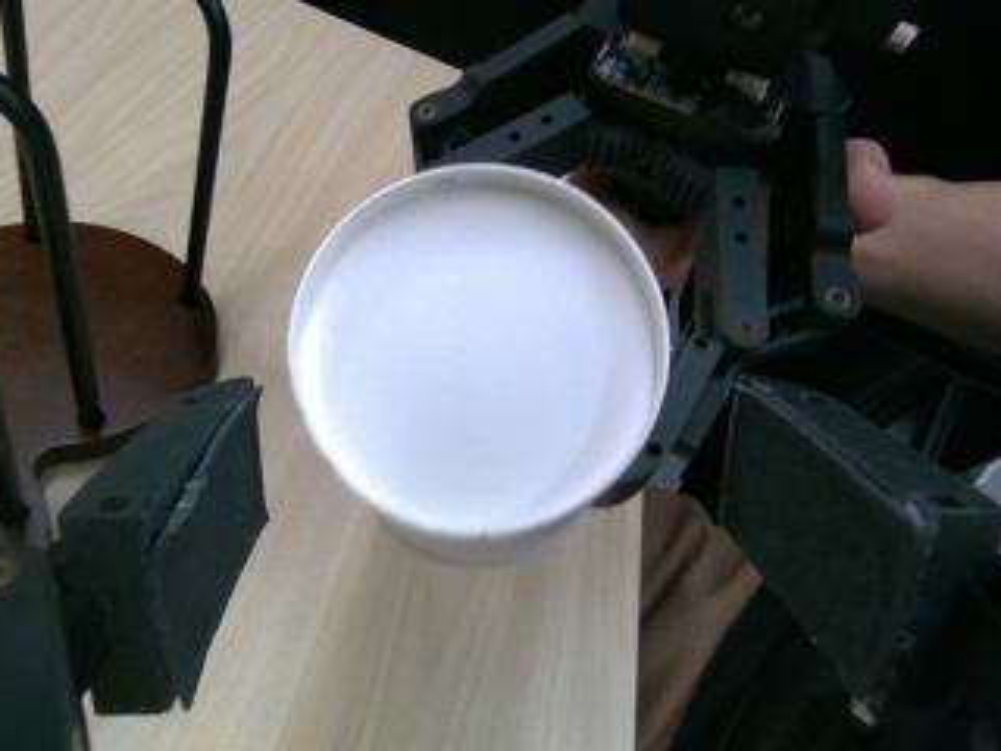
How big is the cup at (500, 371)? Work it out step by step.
Physical size ≈ 5.2 cm
Opposite edges: (345, 217), (611, 482)
Size in pixels = √((611 - 345)² + (482 - 217)²) = 375 px
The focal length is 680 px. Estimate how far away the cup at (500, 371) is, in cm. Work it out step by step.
Depth = focal length · physical size / size in pixels = 680 · 5.2 / 375 = 9.4 cm
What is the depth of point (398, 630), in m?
0.216
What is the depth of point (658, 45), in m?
0.173
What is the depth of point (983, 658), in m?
0.066
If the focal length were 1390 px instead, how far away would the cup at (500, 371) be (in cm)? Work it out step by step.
Depth = focal length · physical size / size in pixels = 1390 · 5.2 / 375 = 19.3 cm
